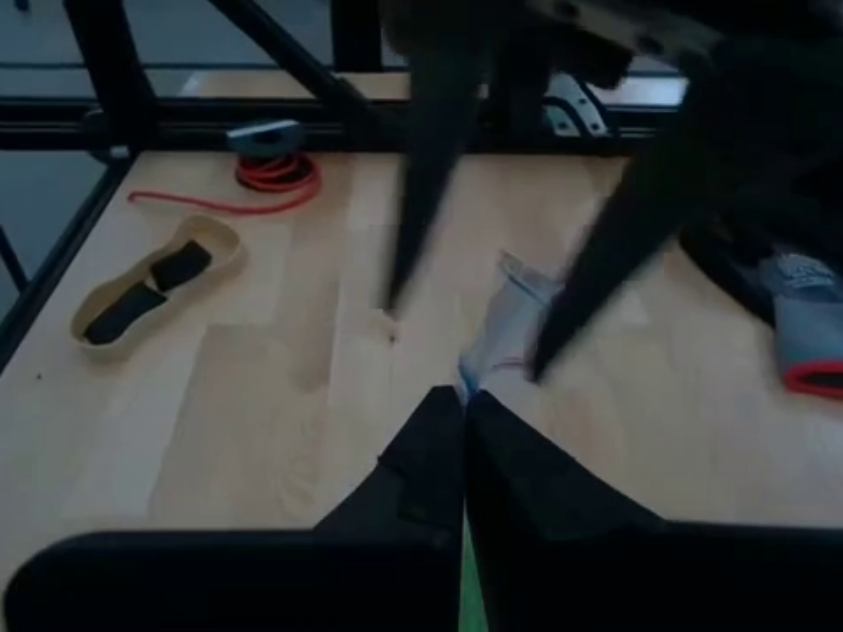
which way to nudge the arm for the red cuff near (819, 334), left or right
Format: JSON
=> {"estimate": "right"}
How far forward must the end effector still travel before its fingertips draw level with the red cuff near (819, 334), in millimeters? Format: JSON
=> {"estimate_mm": 237}
